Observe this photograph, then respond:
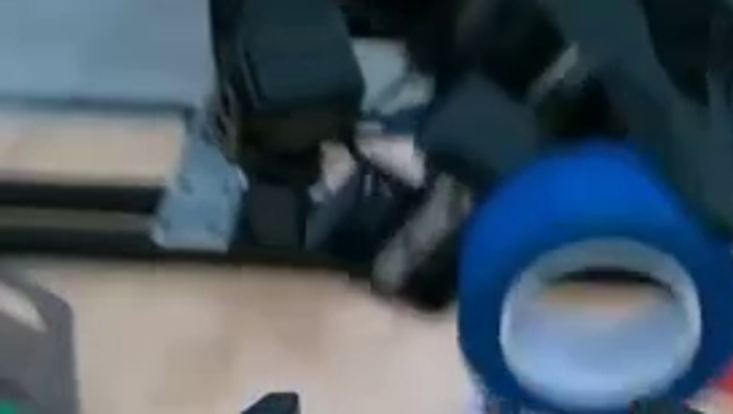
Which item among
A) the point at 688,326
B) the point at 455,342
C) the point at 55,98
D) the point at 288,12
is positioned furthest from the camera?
the point at 55,98

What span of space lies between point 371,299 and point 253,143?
12.5 cm

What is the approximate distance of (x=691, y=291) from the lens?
0.573ft

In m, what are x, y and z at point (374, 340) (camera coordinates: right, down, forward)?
(0.005, 0.083, 0.535)

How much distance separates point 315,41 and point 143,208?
20.1cm

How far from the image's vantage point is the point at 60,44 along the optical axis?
2.74 m

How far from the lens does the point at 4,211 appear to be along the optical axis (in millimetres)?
615

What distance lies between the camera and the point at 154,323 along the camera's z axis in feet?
1.77

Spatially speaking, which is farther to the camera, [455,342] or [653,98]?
[455,342]

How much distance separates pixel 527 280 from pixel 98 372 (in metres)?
0.39

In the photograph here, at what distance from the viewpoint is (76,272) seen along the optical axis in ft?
1.91

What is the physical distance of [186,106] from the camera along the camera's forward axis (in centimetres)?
242.3

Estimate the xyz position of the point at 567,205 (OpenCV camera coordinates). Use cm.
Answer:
(4.0, 0.0, 17.3)

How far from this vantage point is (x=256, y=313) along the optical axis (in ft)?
1.81

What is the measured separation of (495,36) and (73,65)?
257.6cm

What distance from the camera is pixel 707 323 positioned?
0.18 m

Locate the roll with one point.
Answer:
(602, 288)

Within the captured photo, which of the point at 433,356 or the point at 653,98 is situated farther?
the point at 433,356
